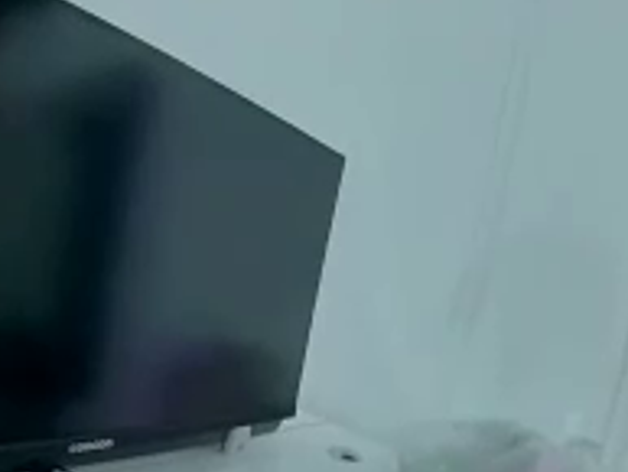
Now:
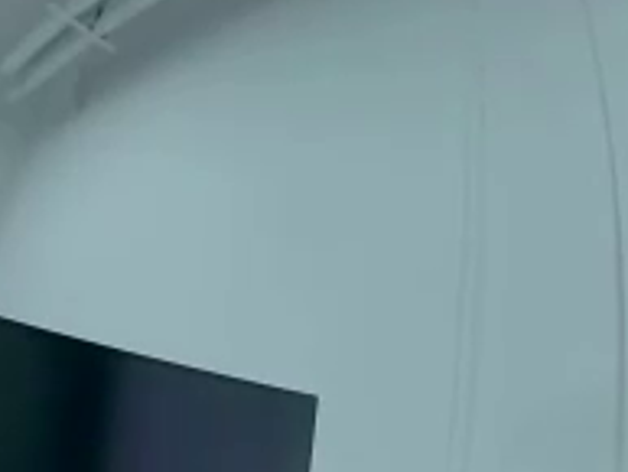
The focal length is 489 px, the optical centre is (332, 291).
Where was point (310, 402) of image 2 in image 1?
[337, 161]
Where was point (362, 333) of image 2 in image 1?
[393, 130]
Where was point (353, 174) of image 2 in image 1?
out of view
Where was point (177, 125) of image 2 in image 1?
out of view
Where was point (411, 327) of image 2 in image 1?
[445, 126]
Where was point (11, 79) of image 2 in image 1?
out of view
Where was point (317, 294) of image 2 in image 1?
[349, 88]
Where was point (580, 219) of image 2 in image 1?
out of view
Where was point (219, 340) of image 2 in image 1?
hidden
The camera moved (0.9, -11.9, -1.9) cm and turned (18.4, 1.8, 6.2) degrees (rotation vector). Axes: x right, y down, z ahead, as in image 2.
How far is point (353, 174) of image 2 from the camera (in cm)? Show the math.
In image 1: out of view, so can't triangulate
Depth by eye ≈ 132.4 cm
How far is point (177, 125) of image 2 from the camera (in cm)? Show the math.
In image 1: out of view, so can't triangulate
Depth by eye ≈ 192.9 cm
